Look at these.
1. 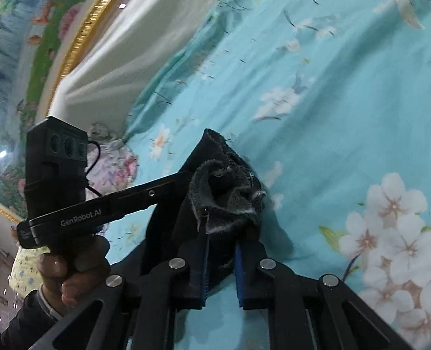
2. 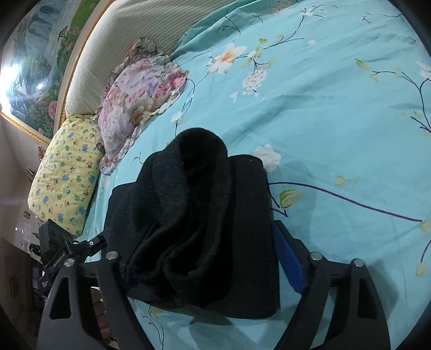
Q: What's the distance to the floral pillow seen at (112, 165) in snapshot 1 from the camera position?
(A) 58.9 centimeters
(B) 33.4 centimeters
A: A
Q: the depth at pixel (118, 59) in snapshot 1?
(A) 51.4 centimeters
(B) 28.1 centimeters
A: A
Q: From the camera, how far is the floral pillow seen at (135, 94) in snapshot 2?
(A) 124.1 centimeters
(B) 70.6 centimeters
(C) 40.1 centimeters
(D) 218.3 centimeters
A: C
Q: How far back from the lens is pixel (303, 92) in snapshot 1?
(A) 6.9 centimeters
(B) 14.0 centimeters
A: B
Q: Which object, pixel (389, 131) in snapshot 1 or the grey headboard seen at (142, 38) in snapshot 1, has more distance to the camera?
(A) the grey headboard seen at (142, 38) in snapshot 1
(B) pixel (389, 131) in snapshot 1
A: A
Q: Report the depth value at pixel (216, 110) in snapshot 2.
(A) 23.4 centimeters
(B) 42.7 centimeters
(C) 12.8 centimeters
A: A
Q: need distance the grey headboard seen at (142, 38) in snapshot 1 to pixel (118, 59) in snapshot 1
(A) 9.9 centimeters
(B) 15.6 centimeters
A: A
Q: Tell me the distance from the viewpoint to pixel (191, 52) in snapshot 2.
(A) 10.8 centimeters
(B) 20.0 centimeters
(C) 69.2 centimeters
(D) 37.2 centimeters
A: D
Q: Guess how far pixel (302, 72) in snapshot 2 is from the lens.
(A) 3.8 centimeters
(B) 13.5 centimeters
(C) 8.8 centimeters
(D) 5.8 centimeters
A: B
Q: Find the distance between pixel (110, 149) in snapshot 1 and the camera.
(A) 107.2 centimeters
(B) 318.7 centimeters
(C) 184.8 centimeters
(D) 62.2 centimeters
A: D
